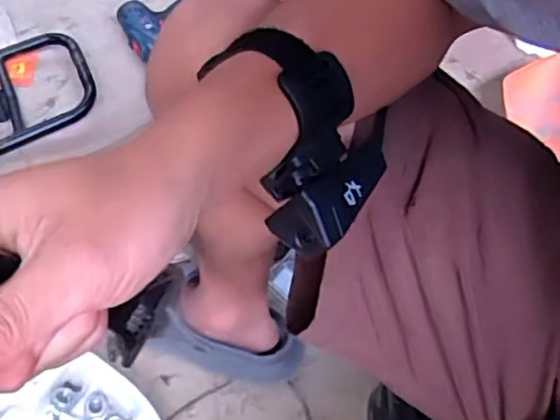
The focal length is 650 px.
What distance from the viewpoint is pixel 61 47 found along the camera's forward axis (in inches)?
36.19

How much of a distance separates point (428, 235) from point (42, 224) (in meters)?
0.24

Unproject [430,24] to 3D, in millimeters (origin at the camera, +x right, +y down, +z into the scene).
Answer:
(82, -105, 363)

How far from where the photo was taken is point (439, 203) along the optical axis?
38.4 centimetres

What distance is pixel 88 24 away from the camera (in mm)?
968

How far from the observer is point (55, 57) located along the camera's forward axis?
92.2 centimetres

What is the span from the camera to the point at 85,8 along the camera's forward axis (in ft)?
3.24

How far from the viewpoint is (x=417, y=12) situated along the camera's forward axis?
35.9cm

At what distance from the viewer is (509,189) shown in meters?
0.40

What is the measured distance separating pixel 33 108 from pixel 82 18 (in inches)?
7.57

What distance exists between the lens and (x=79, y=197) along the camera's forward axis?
0.669 ft

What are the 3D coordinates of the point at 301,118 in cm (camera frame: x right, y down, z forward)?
(0.8, -4.1, 28.7)

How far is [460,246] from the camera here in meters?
0.39

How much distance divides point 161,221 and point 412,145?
0.21 metres

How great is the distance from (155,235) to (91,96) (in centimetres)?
70.6

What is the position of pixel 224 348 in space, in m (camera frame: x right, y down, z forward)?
(-0.062, 0.144, 0.702)
